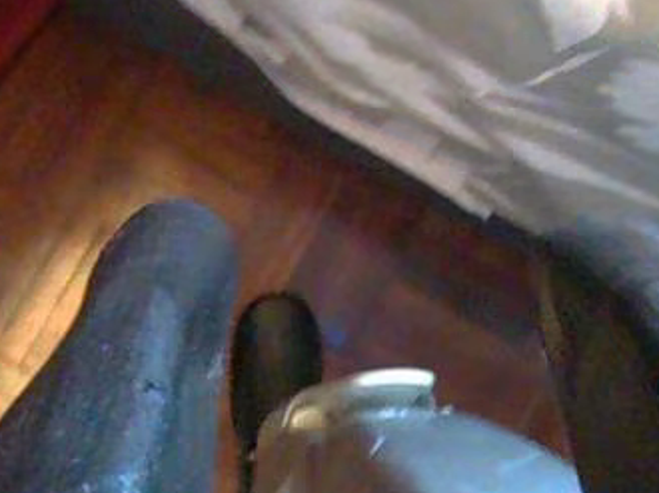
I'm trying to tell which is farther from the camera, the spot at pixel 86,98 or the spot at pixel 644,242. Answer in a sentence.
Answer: Between the spot at pixel 86,98 and the spot at pixel 644,242, the object deeper in the scene is the spot at pixel 86,98.
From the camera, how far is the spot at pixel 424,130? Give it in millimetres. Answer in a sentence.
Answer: From where the picture was taken, the spot at pixel 424,130 is about 394 mm away.
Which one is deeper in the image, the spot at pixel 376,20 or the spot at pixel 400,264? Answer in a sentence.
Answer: In terms of distance to the camera, between the spot at pixel 400,264 and the spot at pixel 376,20 the larger belongs to the spot at pixel 400,264.
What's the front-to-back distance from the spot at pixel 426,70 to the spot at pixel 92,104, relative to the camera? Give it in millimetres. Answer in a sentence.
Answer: The range offset of the spot at pixel 92,104 beyond the spot at pixel 426,70 is 304 mm.
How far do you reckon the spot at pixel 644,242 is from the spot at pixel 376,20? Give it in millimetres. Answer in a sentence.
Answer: Going straight from the spot at pixel 644,242 to the spot at pixel 376,20 covers 251 mm.
